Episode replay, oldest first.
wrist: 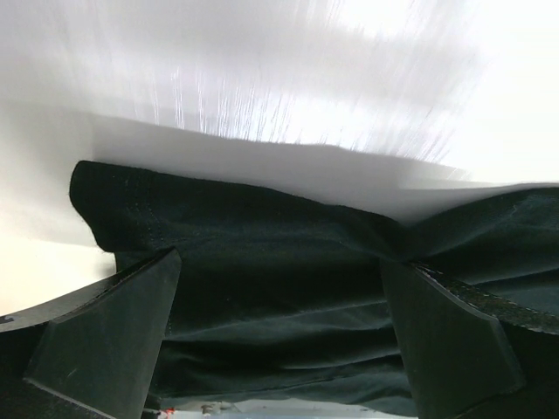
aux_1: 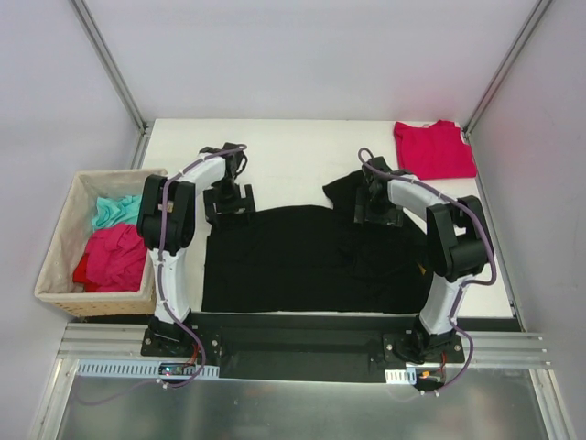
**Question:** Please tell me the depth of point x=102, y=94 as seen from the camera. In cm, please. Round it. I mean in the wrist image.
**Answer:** 9

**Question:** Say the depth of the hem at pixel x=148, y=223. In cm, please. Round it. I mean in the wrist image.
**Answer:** 12

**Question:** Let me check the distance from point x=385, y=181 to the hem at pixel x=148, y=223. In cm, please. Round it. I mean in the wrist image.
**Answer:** 8

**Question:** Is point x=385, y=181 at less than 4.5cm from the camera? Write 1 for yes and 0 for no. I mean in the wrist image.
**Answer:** 0

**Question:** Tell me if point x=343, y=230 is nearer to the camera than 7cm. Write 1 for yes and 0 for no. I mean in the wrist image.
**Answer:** 0

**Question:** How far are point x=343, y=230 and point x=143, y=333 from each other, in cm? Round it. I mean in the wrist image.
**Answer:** 8

